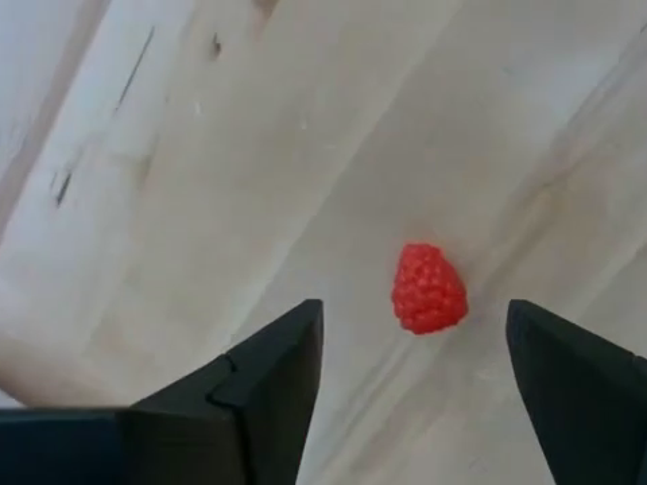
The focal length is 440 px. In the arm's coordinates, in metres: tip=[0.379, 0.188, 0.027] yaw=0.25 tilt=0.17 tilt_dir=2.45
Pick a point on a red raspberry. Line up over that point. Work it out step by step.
Red raspberry: at (430, 305)
Where the gripper would land: (426, 291)
Offset right in the picture ≈ 0.002 m
Offset up in the picture ≈ -0.005 m
Picture right, in the arm's axes = (cos(yaw), sin(yaw)) = (cos(0.25), sin(0.25)) = (0.969, 0.247)
Picture up, in the arm's axes = (-sin(yaw), cos(yaw)) = (-0.247, 0.969)
Move = offset right · picture right + offset up · picture up = 0.002 · (0.969, 0.247) + (-0.005) · (-0.247, 0.969) = (0.003, -0.004) m
Target = tip + move = (0.379, 0.188) + (0.003, -0.004) = (0.382, 0.184) m
Distance to move = √(0.003² + (-0.004)²) = 0.005 m
Lined up to begin with (within 0.02 m)? 0.005 < 0.02, so yes
